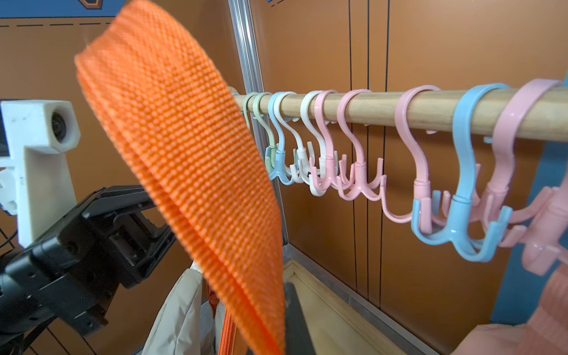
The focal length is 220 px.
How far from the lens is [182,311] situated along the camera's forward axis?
0.429 m

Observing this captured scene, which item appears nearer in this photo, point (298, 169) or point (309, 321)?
point (298, 169)

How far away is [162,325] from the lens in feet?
1.357

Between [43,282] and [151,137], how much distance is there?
146mm

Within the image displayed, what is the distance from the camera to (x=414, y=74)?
0.351m

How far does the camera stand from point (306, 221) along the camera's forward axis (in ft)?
2.471

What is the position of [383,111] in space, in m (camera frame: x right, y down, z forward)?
(0.085, -0.053, 0.188)

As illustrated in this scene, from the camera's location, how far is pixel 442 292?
0.459m

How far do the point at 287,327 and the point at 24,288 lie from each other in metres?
0.160

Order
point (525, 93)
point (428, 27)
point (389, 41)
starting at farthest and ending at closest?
point (389, 41), point (428, 27), point (525, 93)

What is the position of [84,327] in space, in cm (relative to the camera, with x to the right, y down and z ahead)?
(-12.9, 9.0, 14.1)

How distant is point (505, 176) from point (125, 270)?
282mm

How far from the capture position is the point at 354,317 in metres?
0.561

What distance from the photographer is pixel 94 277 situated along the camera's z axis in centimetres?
14.7

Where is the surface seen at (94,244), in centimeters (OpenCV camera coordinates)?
(-13.2, 4.3, 15.1)

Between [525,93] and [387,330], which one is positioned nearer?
[525,93]

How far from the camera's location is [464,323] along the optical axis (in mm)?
448

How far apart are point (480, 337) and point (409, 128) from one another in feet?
1.319

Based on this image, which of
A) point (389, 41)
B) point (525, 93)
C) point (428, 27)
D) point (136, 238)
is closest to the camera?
point (525, 93)

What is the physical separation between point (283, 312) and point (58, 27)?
2.037ft

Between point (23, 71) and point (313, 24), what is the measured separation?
0.561 meters

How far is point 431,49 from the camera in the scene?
0.324 m

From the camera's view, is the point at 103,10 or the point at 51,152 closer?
the point at 51,152
